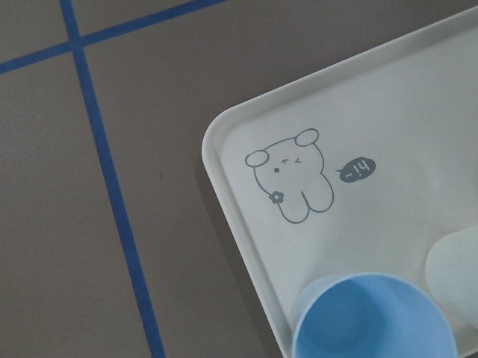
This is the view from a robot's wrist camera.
Does the rabbit drawing have a width larger than 2 centimetres?
Answer:
Yes.
Report the depth value at the rabbit drawing. Round it. Spell it out.
Answer:
Twenty-six centimetres.
How far is the blue cup from where the picture was taken? Round it. Spell it out.
Answer:
Twenty-four centimetres.
